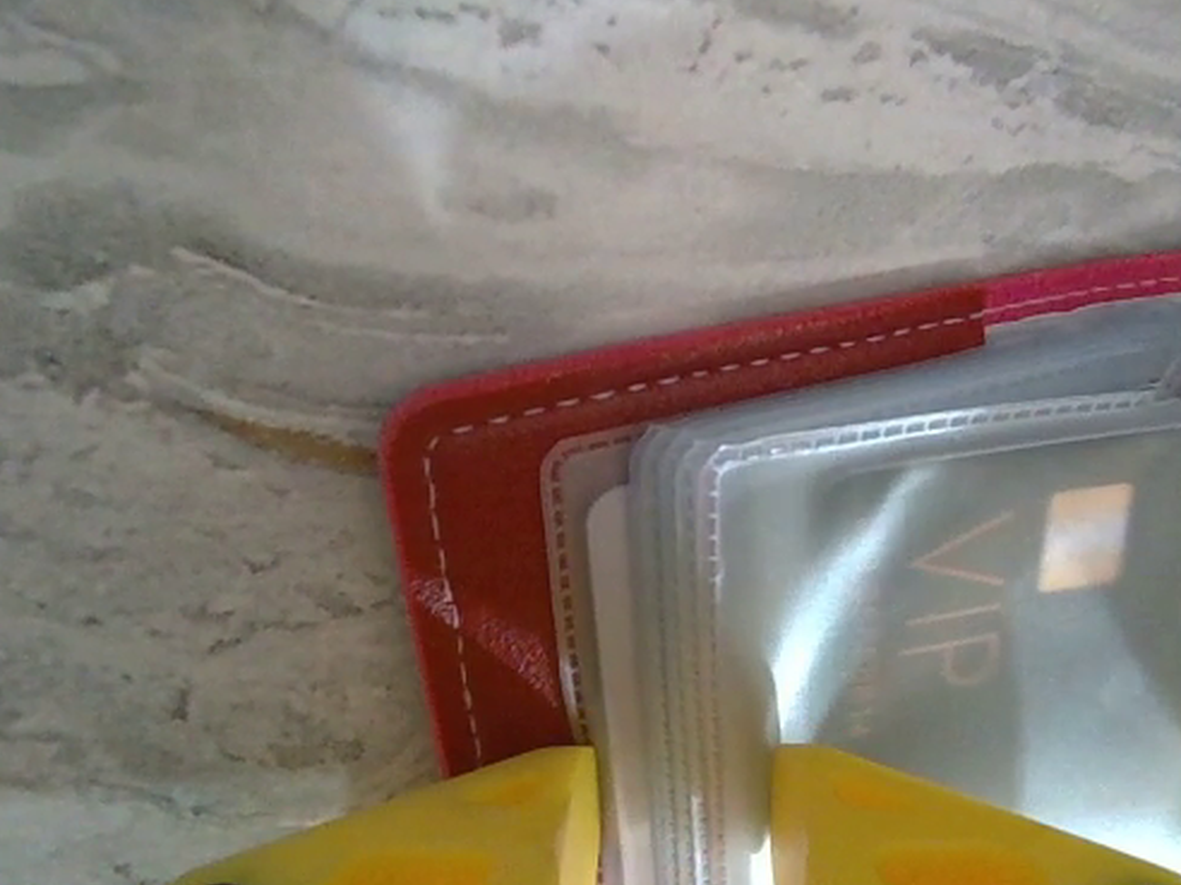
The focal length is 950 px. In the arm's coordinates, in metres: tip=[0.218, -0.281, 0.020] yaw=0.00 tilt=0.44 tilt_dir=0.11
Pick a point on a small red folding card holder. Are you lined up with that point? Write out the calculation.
Small red folding card holder: pixel (466, 447)
Spot straight below the gripper: (680, 796)
Gap right in the image ≈ -0.016 m
Gap up in the image ≈ 0.039 m
Image right, in the arm's axes = (cos(yaw), sin(yaw)) = (cos(0.00), sin(0.00)) = (1.000, 0.000)
Image up, in the arm's axes = (-sin(yaw), cos(yaw)) = (0.000, 1.000)
Move = gap right · image right + gap up · image up = -0.016 · (1.000, 0.000) + 0.039 · (0.000, 1.000) = (-0.016, 0.039) m
Target = tip + move = (0.218, -0.281) + (-0.016, 0.039) = (0.202, -0.242) m
Length of the move = √((-0.016)² + 0.039²) = 0.042 m
Lined up (within 0.02 m)? 0.042 ≥ 0.02, so no
